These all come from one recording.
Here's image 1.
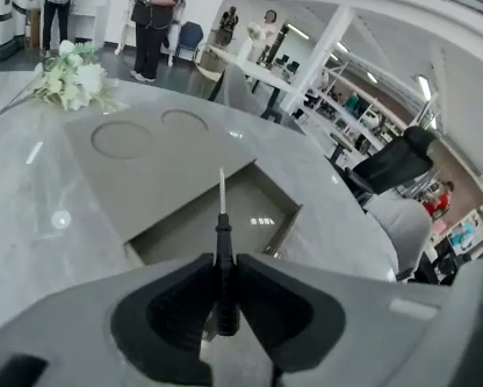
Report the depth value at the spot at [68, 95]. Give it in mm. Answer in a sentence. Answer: Its depth is about 193 mm.
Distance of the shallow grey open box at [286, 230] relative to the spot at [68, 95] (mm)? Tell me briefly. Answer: Estimated: 427 mm.
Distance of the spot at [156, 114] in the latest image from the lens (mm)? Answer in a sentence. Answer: The camera is 240 mm from the spot at [156, 114] in the latest image.
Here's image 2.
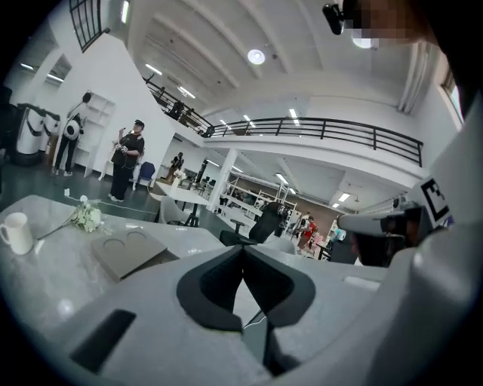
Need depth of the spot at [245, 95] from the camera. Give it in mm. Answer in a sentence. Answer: The spot at [245, 95] sits about 4758 mm away.
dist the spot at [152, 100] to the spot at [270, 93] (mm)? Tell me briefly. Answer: About 4470 mm.
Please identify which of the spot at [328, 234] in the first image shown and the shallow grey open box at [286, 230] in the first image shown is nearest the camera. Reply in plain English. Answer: The shallow grey open box at [286, 230] in the first image shown, it seems.
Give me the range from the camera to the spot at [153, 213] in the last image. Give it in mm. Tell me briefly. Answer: Around 2066 mm.
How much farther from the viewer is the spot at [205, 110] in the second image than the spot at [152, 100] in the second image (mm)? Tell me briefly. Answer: Around 4737 mm, I think.
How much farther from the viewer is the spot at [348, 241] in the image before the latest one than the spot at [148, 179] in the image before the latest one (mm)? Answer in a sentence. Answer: It's 181 mm farther away.
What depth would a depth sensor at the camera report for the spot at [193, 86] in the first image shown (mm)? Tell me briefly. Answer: 2340 mm.
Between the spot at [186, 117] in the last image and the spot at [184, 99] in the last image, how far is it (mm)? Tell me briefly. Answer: About 3389 mm, straight-line.
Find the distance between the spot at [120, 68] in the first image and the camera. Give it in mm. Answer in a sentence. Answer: The depth is 1736 mm.
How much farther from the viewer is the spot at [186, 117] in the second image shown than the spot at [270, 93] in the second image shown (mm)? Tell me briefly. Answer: Looks like 778 mm.
